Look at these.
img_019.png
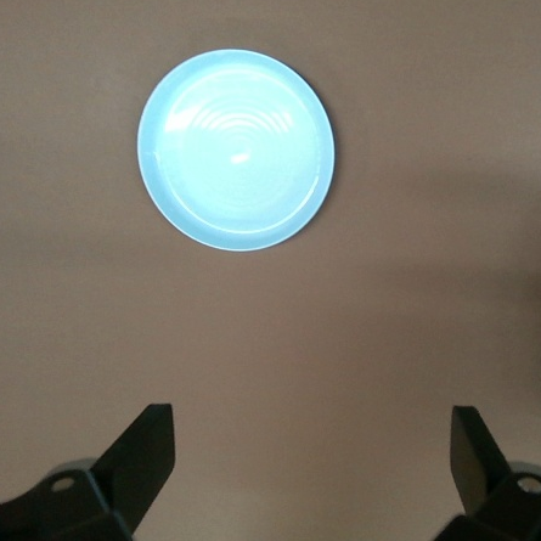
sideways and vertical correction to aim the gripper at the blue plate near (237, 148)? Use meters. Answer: Left 0.091 meters / up 0.138 meters
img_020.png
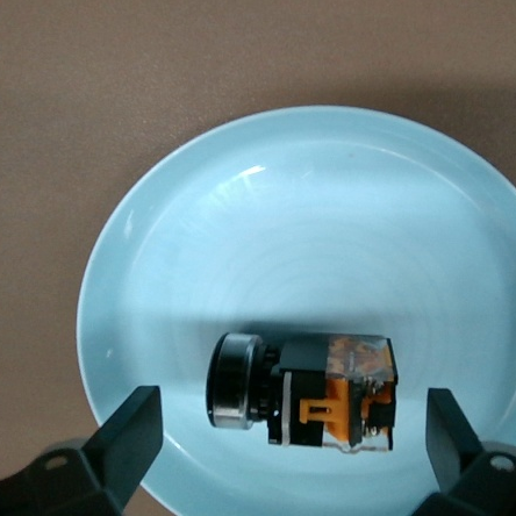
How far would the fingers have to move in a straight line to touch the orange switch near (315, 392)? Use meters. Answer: 0.019 meters
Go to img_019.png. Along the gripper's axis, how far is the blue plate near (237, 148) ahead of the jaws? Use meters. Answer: 0.303 meters
